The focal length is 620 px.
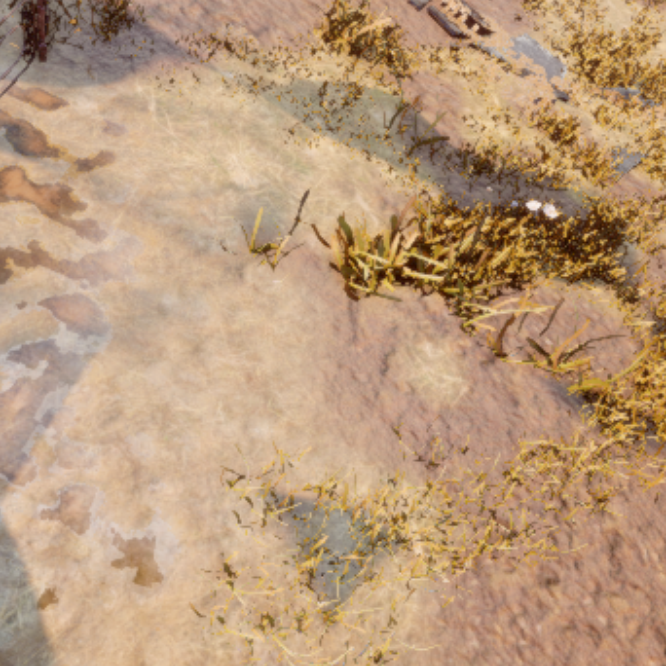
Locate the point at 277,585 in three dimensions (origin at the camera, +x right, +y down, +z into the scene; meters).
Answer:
(-0.51, 2.34, 5.42)

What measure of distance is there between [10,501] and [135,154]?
5.08m

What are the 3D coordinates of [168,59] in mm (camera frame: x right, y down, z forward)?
(-2434, -3894, 10047)

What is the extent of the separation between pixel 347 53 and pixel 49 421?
32.0 feet

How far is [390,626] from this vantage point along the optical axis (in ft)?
18.2

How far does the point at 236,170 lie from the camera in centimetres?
908

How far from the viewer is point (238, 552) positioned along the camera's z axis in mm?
5179

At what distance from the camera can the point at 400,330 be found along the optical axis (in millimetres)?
8173

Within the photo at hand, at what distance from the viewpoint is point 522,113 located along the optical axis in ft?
43.3

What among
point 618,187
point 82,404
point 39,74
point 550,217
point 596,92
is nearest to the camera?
point 82,404

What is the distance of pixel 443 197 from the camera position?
33.8 feet

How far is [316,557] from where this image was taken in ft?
18.8

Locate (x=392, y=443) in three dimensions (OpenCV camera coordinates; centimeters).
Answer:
(67, 128, 694)

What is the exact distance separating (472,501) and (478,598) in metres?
1.04

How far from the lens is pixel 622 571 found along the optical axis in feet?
22.5

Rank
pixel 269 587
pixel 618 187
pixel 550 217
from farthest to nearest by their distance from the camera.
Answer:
1. pixel 618 187
2. pixel 550 217
3. pixel 269 587

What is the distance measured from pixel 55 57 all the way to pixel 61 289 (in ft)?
14.0

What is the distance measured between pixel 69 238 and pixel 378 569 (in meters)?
5.11

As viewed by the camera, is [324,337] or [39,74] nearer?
[324,337]

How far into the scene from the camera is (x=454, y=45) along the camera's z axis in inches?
584

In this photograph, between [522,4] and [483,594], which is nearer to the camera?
[483,594]

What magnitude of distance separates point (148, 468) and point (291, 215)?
4.35 metres

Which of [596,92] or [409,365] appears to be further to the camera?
[596,92]
